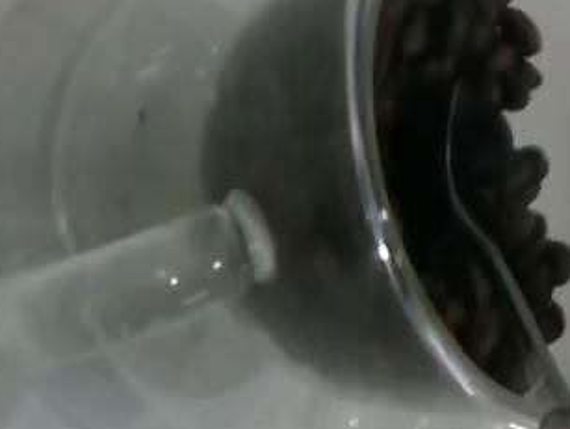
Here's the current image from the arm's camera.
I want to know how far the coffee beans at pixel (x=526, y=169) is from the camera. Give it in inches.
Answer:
8.1 in
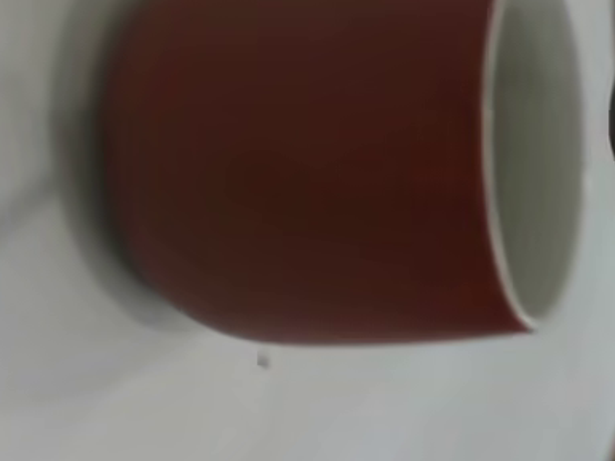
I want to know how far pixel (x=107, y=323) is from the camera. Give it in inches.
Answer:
9.0 in
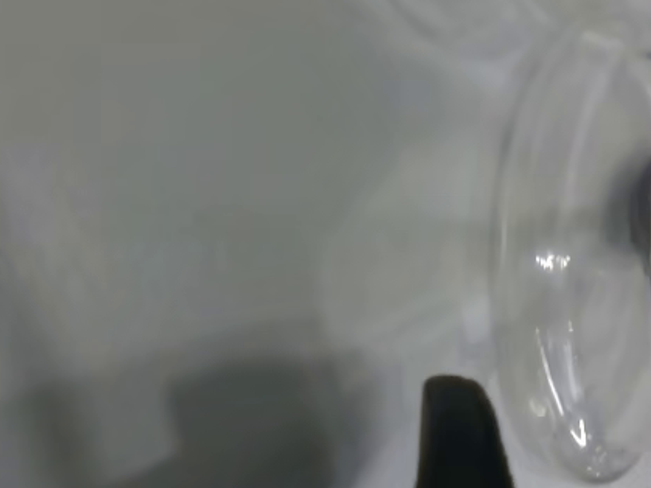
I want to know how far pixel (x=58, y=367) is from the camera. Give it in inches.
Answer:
3.7 in
